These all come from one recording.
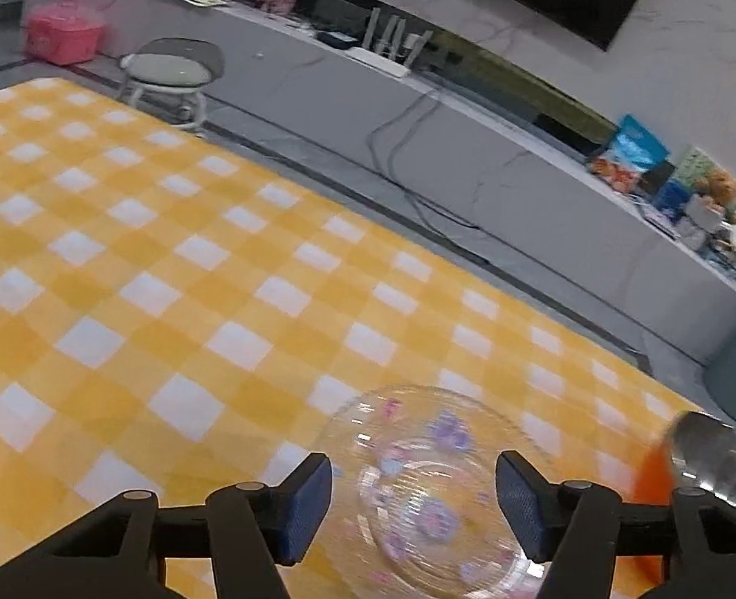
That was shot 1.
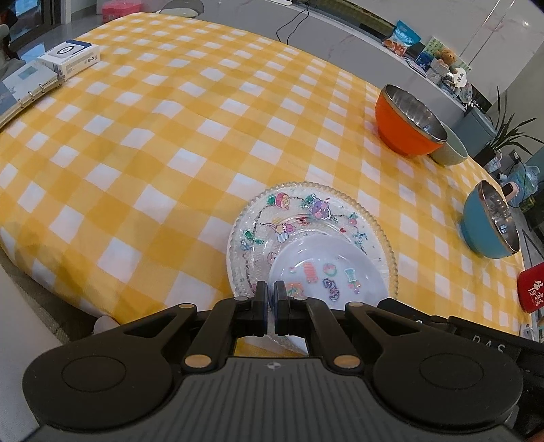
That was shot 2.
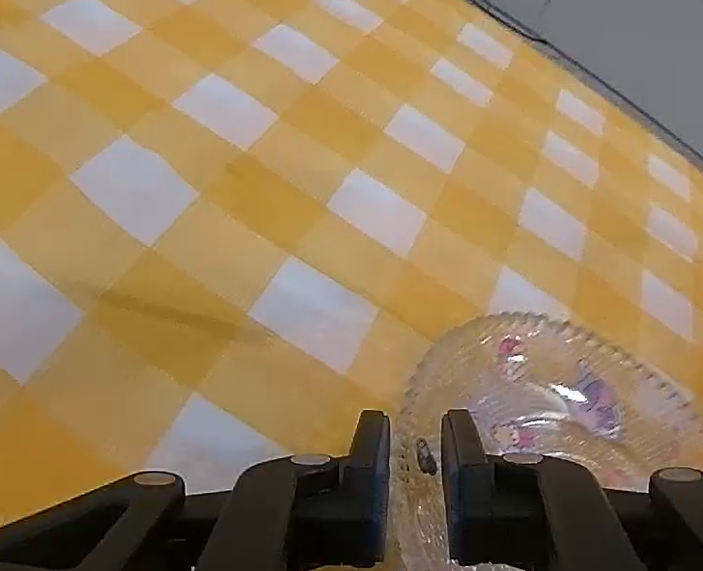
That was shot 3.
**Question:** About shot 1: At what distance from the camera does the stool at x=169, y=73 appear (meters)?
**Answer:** Approximately 1.120 metres.

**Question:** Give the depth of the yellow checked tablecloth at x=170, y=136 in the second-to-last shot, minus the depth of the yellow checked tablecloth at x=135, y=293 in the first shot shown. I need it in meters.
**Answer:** -0.038 metres.

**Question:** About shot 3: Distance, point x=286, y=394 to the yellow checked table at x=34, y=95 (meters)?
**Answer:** Approximately 0.118 metres.

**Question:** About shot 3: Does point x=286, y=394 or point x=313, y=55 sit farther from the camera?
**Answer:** Point x=313, y=55.

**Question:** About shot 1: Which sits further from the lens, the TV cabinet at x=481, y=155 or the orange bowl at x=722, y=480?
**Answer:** The TV cabinet.

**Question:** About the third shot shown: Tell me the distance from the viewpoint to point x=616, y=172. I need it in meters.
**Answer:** Approximately 0.330 metres.

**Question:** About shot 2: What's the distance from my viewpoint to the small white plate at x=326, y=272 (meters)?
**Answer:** Approximately 0.183 metres.

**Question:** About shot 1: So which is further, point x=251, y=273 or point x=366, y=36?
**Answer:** Point x=366, y=36.

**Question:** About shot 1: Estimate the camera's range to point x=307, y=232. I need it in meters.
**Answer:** Approximately 0.382 metres.

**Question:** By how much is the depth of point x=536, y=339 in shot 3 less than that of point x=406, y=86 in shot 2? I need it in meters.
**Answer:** 1.084 metres.

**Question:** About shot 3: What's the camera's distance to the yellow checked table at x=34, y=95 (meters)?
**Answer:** Approximately 0.199 metres.

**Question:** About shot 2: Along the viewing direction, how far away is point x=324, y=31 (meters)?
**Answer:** Approximately 1.168 metres.

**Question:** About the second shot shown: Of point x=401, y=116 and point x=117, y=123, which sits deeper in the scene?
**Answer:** Point x=401, y=116.

